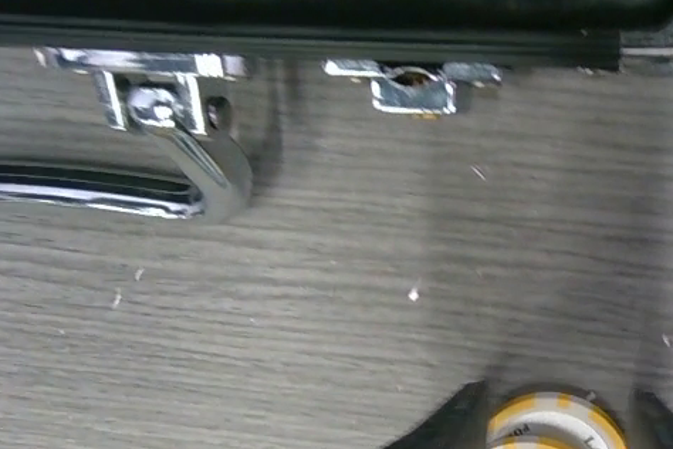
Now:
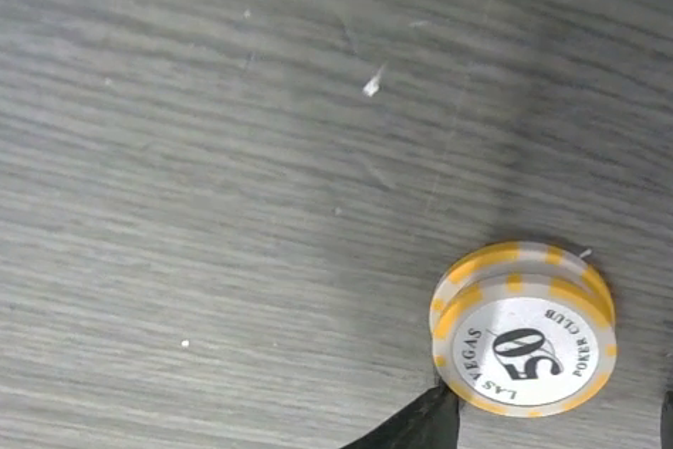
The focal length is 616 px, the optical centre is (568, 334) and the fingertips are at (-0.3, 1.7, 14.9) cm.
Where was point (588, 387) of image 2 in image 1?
out of view
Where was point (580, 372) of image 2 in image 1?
out of view
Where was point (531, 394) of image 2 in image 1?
out of view
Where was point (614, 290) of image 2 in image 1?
[622, 426]
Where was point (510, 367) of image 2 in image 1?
out of view
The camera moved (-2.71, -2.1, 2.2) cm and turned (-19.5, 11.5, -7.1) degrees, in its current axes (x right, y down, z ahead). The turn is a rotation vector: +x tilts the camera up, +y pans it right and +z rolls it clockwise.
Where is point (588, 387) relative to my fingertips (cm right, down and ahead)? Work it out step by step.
In image 1: out of view, so can't triangulate
Depth ≈ 13.4 cm
Right of the camera = (x - centre x) * depth / focal length = (588 - 568) * 13.4 / 616 = 0.4 cm
Down from the camera = (y - centre y) * depth / focal length = (387 - 334) * 13.4 / 616 = 1.2 cm
From the fingertips = (right, down, depth) - fingertips = (0.4, 1.2, 13.4) - (-0.3, 1.7, 14.9) = (0.7, -0.5, -1.5) cm
Between the fingers? maybe
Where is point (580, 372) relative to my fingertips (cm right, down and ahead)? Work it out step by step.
In image 1: out of view, so can't triangulate
Depth ≈ 13.1 cm
Right of the camera = (x - centre x) * depth / focal length = (580 - 568) * 13.1 / 616 = 0.3 cm
Down from the camera = (y - centre y) * depth / focal length = (372 - 334) * 13.1 / 616 = 0.8 cm
From the fingertips = (right, down, depth) - fingertips = (0.3, 0.8, 13.1) - (-0.3, 1.7, 14.9) = (0.6, -0.9, -1.8) cm
Between the fingers? no
